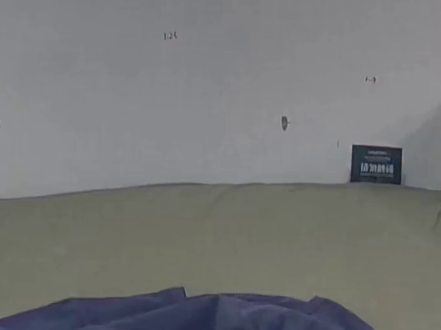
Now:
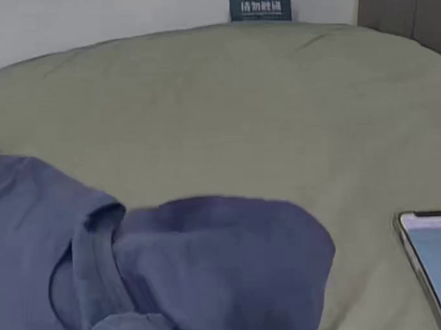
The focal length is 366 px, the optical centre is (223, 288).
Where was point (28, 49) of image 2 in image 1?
[165, 173]
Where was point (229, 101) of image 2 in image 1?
[416, 281]
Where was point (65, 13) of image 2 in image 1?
[206, 146]
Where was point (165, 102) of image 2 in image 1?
[364, 273]
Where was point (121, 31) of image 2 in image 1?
[254, 175]
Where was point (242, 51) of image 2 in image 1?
[391, 222]
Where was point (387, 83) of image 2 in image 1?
out of view
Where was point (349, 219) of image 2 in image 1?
out of view
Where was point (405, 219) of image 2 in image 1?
out of view
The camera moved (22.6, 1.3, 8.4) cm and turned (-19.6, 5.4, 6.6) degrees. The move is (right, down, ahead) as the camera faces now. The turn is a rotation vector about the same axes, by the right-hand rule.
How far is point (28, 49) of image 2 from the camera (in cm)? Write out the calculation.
Match in image 1: (165, 173)
Lens distortion: too large to triangulate
Depth by eye ~ 82.0 cm
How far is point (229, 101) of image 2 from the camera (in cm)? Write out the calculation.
Match in image 1: (416, 281)
Lens distortion: too large to triangulate
Depth by eye ~ 41.2 cm
